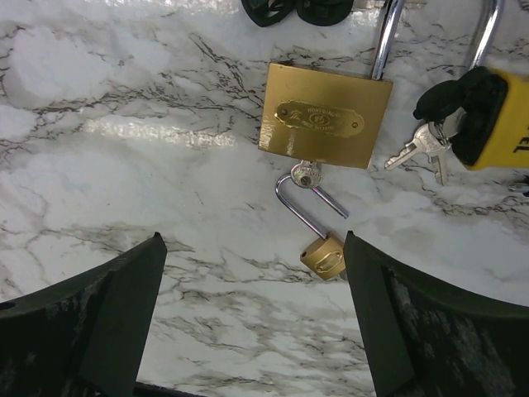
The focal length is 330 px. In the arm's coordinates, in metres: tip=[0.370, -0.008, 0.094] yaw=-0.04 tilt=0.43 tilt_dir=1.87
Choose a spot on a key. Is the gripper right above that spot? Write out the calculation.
Key: at (423, 142)
Going straight down, the gripper lands at: (274, 177)
Gap right in the picture ≈ 0.089 m
Gap up in the picture ≈ 0.029 m
Picture right, in the arm's axes = (cos(yaw), sin(yaw)) = (cos(-0.04), sin(-0.04)) = (0.999, -0.040)
Picture up, in the arm's axes = (-sin(yaw), cos(yaw)) = (0.040, 0.999)
Move = gap right · picture right + gap up · picture up = 0.089 · (0.999, -0.040) + 0.029 · (0.040, 0.999) = (0.090, 0.025) m
Target = tip + move = (0.370, -0.008) + (0.090, 0.025) = (0.460, 0.017) m
Length of the move = √(0.090² + 0.025²) = 0.093 m
Lined up (within 0.02 m)? 0.093 ≥ 0.02, so no
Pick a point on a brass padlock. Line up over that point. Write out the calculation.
Brass padlock: at (322, 115)
Going straight down, the gripper lands at: (274, 177)
Gap right in the picture ≈ 0.028 m
Gap up in the picture ≈ 0.046 m
Picture right, in the arm's axes = (cos(yaw), sin(yaw)) = (cos(-0.04), sin(-0.04)) = (0.999, -0.040)
Picture up, in the arm's axes = (-sin(yaw), cos(yaw)) = (0.040, 0.999)
Move = gap right · picture right + gap up · picture up = 0.028 · (0.999, -0.040) + 0.046 · (0.040, 0.999) = (0.030, 0.045) m
Target = tip + move = (0.370, -0.008) + (0.030, 0.045) = (0.400, 0.037) m
Length of the move = √(0.030² + 0.045²) = 0.054 m
Lined up already (within 0.02 m)? 0.054 ≥ 0.02, so no
